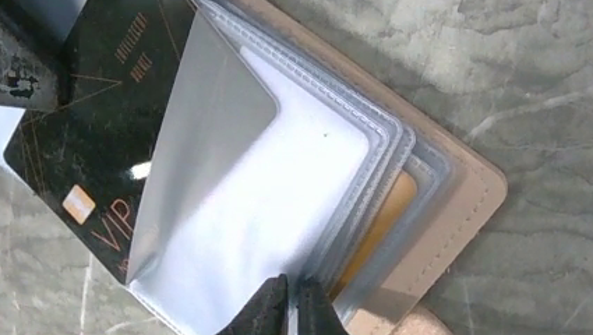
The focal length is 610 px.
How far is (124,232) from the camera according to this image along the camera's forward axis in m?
0.17

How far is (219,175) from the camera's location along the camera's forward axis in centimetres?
14.9

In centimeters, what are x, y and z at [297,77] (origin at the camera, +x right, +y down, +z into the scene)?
(0.0, -1.9, 13.4)

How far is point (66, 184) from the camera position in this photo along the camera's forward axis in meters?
0.18

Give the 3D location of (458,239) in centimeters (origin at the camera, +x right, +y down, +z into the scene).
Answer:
(3.6, 1.6, 13.1)

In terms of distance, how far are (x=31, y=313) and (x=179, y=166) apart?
13.7cm

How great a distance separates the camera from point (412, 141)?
0.13 metres

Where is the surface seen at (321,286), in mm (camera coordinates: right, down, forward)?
(6, 27, 134)

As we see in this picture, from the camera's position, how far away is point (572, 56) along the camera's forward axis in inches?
4.33

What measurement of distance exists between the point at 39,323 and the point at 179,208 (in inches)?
5.07

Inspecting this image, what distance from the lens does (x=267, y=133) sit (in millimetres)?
139

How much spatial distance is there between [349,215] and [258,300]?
0.03 metres

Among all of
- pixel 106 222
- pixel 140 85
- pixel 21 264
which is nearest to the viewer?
pixel 140 85

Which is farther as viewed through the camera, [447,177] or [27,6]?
[27,6]

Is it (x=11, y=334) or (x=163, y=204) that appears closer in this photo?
(x=163, y=204)

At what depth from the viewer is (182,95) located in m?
0.15

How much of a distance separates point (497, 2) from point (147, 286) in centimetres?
12.1

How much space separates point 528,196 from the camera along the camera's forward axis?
12.3cm

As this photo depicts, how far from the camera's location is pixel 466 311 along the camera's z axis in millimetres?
140

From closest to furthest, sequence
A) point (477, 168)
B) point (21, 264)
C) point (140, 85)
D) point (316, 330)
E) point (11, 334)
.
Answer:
point (316, 330) → point (477, 168) → point (140, 85) → point (21, 264) → point (11, 334)

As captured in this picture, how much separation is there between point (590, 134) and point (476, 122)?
2.2 centimetres

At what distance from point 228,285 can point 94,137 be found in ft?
0.18

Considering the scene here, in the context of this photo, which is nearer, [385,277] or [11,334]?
[385,277]
